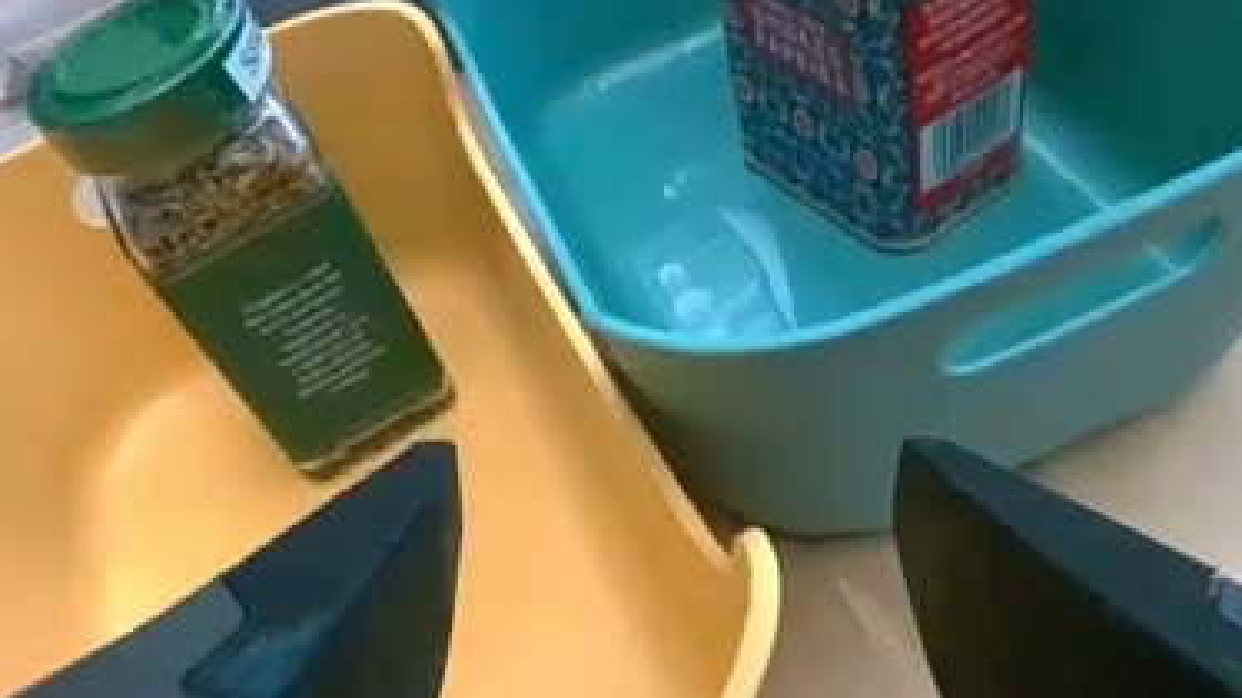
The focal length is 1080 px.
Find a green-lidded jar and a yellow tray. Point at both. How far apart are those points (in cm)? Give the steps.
Green-lidded jar: pixel (154, 101), depth: about 18.8 cm
Yellow tray: pixel (34, 466), depth: about 26.7 cm
Offset in the image plane: about 9.8 cm
Depth offset = 26.7 - 18.8 = 7.9 cm
Distance = sqrt(offset in the image plane^2 + depth offset^2) = sqrt(9.8^2 + 7.9^2) = 12.6 cm
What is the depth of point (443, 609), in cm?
9.2
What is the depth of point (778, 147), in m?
0.278
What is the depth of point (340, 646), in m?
0.066
